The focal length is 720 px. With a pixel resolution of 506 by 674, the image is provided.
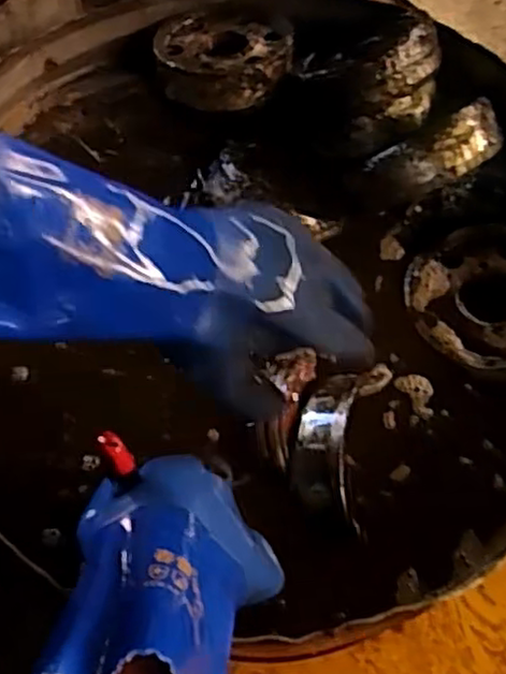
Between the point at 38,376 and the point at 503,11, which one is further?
the point at 503,11

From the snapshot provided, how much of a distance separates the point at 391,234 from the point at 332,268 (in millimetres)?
176

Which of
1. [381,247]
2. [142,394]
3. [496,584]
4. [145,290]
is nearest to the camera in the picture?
[145,290]

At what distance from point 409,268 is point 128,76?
31.6cm

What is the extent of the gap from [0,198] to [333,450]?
0.907 feet

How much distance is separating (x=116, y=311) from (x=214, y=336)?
56 millimetres

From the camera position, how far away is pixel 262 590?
0.378 m

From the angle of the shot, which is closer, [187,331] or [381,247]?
[187,331]

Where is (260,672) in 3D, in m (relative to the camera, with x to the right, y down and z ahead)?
(0.006, 0.318, 0.672)

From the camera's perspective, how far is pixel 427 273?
1.847 ft

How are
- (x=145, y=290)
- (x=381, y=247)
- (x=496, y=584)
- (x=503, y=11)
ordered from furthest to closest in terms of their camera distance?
(x=503, y=11) > (x=496, y=584) > (x=381, y=247) > (x=145, y=290)

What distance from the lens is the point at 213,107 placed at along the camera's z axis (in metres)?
0.613

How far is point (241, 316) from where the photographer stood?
0.387 metres

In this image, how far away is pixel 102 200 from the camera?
1.146 feet

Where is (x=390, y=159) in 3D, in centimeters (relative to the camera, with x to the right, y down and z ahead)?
(10.3, -13.3, 55.6)

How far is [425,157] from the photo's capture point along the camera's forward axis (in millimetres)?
545

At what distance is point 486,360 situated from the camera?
530 millimetres

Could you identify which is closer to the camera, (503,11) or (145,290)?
(145,290)

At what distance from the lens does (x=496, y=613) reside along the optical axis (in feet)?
2.333

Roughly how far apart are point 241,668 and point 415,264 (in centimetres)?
40.5

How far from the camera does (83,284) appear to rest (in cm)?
34.5

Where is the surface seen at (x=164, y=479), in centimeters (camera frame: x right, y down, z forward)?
(-4.6, 7.4, 36.7)

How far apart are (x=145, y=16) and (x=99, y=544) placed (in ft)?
1.620
